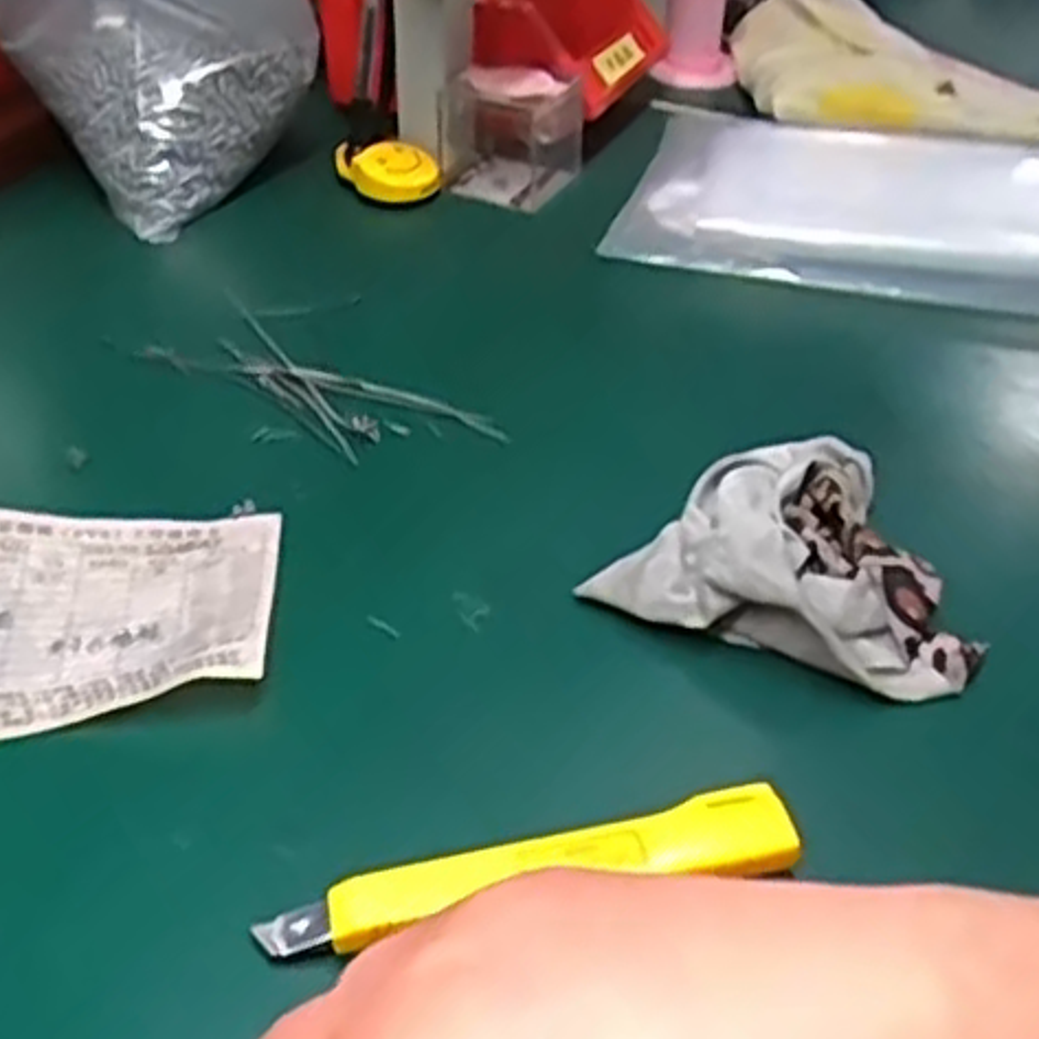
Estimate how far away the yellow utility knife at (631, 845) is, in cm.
31.3
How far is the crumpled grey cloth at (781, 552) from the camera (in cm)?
41.0
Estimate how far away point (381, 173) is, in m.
0.649
